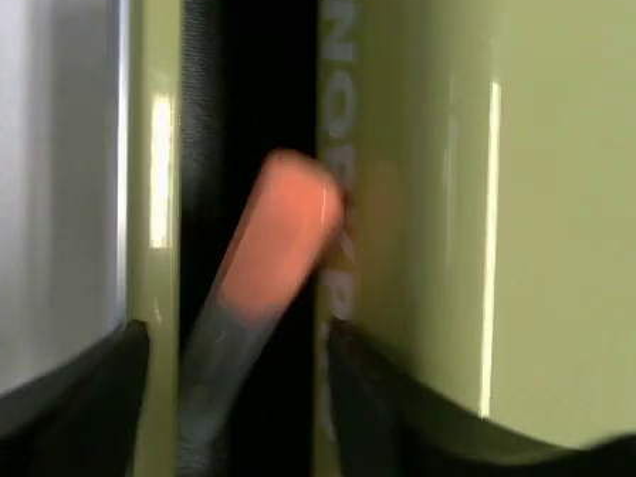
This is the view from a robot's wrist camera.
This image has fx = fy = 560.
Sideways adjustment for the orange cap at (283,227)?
1.2 cm to the right.
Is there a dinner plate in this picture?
No, there is no dinner plate in view.
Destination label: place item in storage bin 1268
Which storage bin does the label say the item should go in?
The label says it should go in storage bin 1268.
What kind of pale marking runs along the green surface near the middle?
Lettering
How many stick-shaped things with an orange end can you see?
Just one
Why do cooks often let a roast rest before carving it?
Resting helps the meat hold on to its juices when it is sliced.
